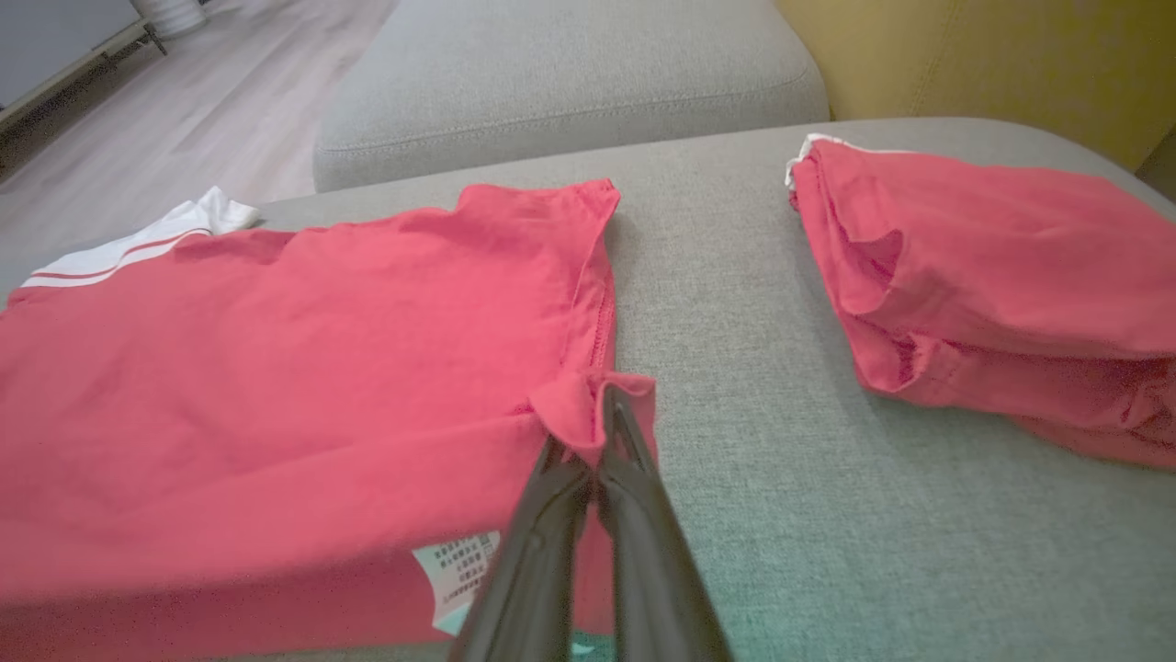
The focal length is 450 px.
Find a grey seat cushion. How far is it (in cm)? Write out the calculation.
Location: (488, 81)
Edges: (332, 100), (794, 34)
Size in pixels = sqrt((794 - 332)^2 + (100 - 34)^2) = 467 px
Physical size: about 49.8 cm
Distance = focal length * physical size / size in pixels = 450 * 49.8 / 467 = 48.0 cm
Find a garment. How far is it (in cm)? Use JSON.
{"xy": [998, 268], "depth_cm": 14.3}
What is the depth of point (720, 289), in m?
0.203
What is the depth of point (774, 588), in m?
0.133
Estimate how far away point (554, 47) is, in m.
0.455
